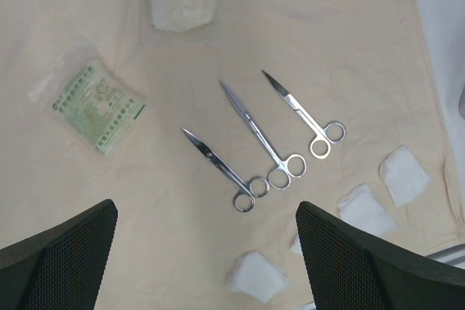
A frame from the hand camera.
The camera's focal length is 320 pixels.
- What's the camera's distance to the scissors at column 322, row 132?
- 40.8 cm
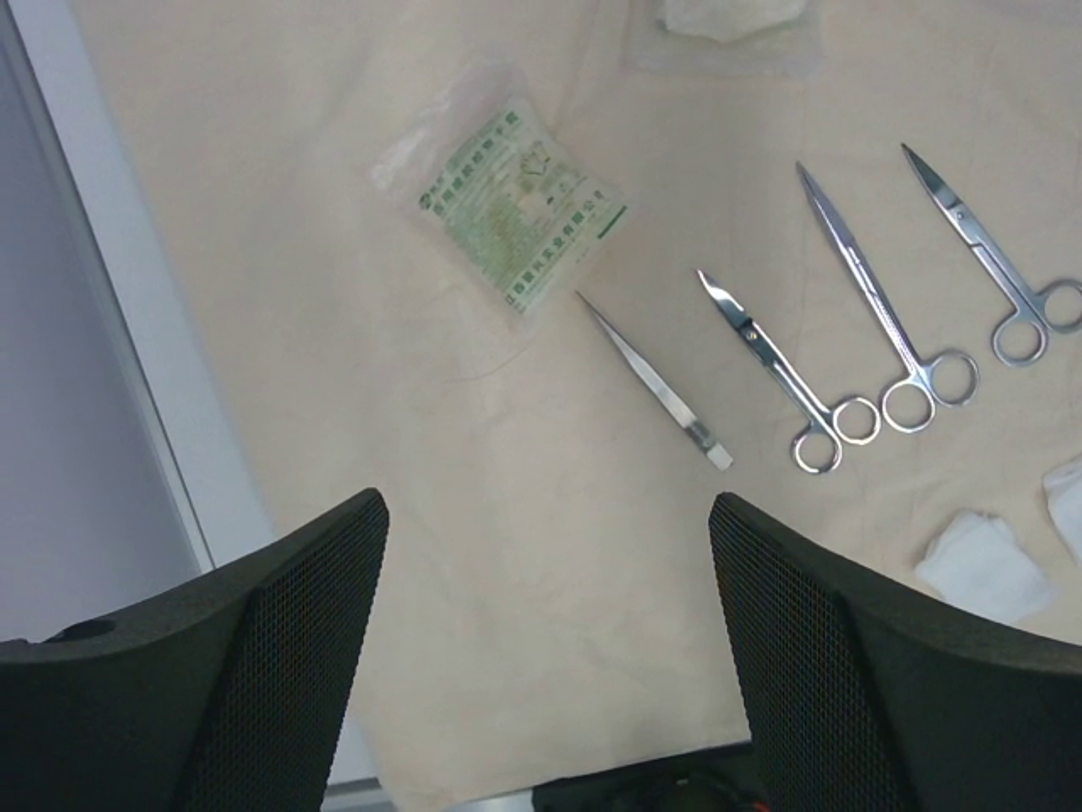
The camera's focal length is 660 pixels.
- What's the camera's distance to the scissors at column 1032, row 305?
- 34.7 cm
